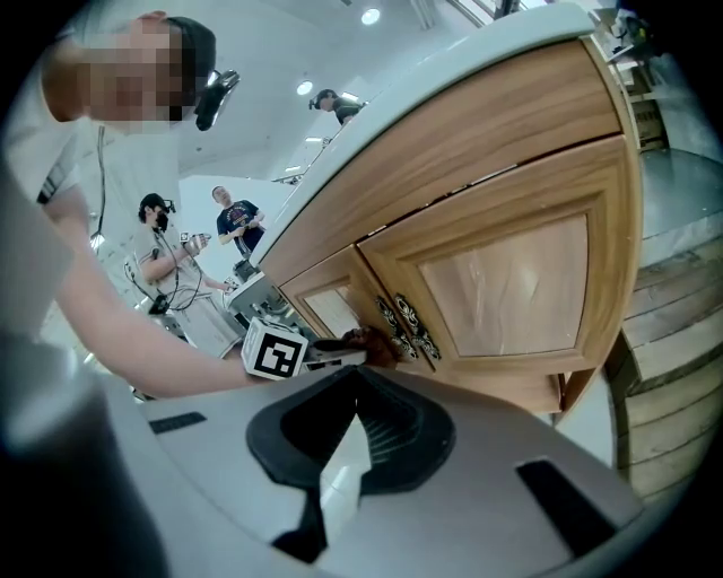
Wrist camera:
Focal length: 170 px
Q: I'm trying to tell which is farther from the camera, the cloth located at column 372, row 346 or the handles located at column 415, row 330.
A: cloth
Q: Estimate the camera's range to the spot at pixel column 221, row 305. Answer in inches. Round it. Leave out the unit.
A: 38
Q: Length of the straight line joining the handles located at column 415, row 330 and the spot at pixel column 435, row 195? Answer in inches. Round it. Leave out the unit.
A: 7
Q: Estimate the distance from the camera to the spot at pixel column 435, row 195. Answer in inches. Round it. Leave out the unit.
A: 5
